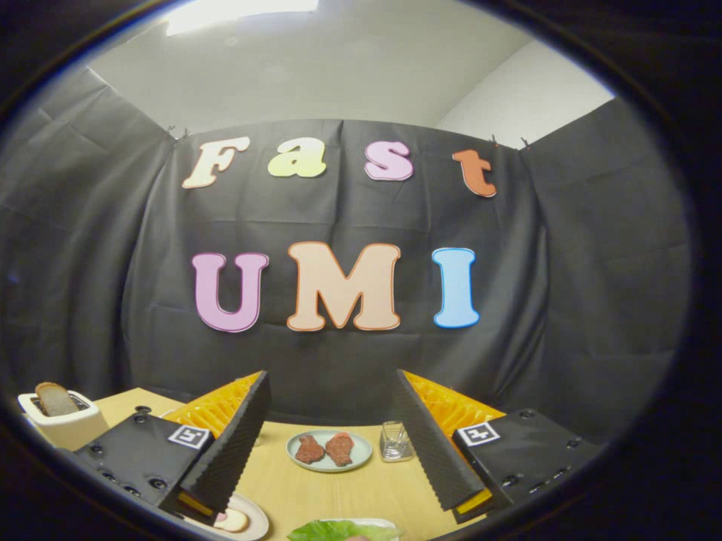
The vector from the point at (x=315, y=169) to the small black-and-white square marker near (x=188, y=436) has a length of 0.894 m.
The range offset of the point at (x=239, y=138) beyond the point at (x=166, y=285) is 0.132 m.
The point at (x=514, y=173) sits 0.856 m from the camera.
